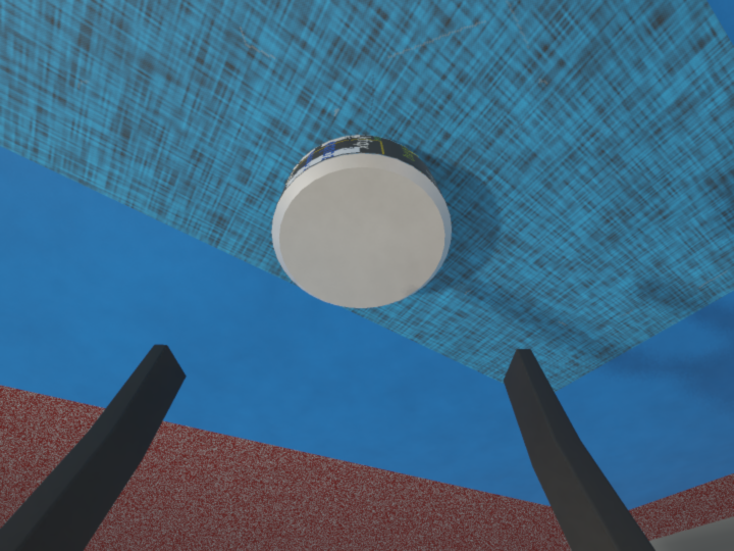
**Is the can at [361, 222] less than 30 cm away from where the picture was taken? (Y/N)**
Y

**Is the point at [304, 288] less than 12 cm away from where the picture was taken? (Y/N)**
N

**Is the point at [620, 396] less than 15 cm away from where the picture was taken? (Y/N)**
N

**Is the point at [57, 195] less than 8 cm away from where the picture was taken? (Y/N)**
N

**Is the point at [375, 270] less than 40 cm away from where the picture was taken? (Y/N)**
Y

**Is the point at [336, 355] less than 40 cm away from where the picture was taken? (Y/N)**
Y

